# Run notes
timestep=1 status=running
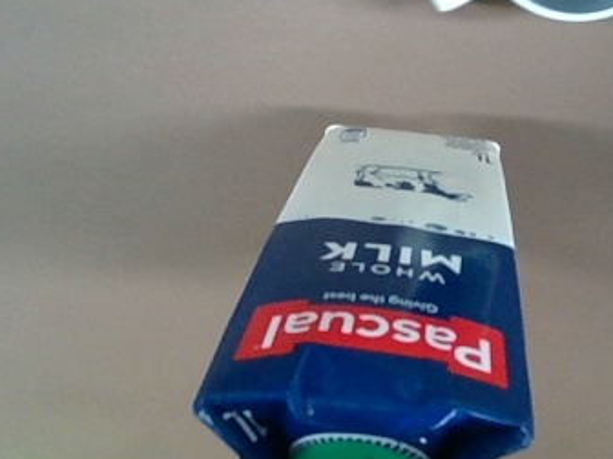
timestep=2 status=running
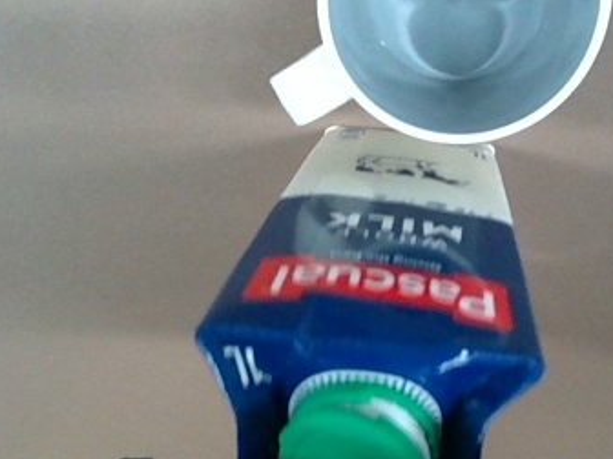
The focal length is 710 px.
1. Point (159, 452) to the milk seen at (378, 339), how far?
Just about 29.0 cm.
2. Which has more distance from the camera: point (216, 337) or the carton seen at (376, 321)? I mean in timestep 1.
That would be point (216, 337).
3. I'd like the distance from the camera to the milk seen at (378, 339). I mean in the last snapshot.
13.7 cm, roughly.
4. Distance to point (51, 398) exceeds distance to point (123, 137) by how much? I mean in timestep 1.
Looks like 9.2 cm.
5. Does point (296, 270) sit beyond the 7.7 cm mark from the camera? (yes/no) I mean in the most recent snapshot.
Yes.
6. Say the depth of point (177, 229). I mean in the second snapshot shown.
Its depth is about 34.4 cm.
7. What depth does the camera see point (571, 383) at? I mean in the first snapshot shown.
The depth is 44.0 cm.
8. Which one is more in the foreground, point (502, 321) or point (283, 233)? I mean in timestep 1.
The closer one is point (502, 321).
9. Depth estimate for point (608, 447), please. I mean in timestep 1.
It's roughly 45.6 cm from the lens.
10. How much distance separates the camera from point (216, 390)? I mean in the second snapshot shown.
Close to 37.3 cm.
